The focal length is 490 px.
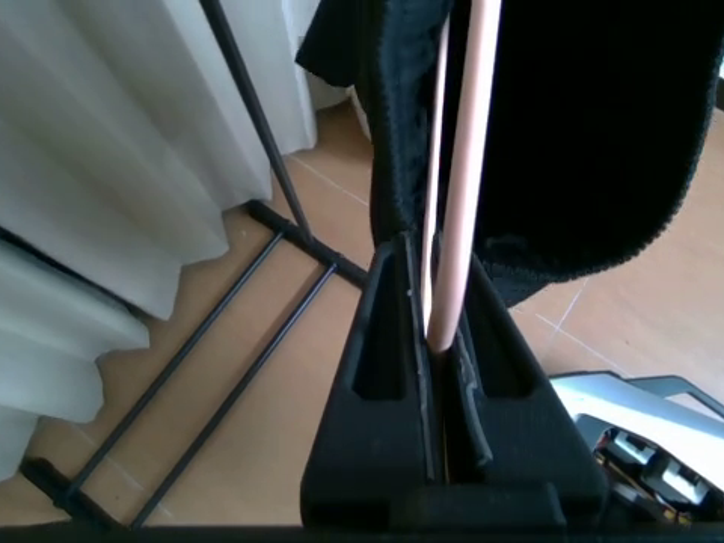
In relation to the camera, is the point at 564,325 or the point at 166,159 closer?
the point at 166,159

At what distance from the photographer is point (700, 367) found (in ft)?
3.506

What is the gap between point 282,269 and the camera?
4.027 feet

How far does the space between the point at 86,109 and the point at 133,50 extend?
12.8 cm

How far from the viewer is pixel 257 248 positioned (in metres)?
1.249

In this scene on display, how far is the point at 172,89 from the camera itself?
33.39 inches

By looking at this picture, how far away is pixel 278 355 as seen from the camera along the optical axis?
3.782ft

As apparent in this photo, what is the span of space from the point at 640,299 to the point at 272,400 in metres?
0.897

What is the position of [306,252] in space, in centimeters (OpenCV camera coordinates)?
(-13.6, -4.7, 123.7)

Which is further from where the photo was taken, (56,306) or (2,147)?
(56,306)

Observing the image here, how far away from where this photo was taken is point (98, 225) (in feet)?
2.907

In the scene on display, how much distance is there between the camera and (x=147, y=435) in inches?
43.63

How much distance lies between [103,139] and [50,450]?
2.469 ft

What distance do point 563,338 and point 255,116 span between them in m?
0.832

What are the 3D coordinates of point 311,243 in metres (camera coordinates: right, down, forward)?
(-0.122, -0.069, 1.210)

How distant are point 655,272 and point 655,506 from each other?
597mm

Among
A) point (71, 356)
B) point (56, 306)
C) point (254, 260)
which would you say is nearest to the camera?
point (56, 306)

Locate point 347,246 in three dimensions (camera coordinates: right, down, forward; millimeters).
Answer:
(-35, -63, 1239)

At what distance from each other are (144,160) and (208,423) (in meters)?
0.583

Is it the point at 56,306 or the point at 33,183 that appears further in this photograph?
the point at 56,306

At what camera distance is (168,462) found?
3.554 feet

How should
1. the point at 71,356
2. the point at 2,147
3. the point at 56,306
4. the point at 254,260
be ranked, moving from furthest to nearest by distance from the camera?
the point at 254,260 → the point at 71,356 → the point at 56,306 → the point at 2,147

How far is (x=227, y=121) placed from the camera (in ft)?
3.138
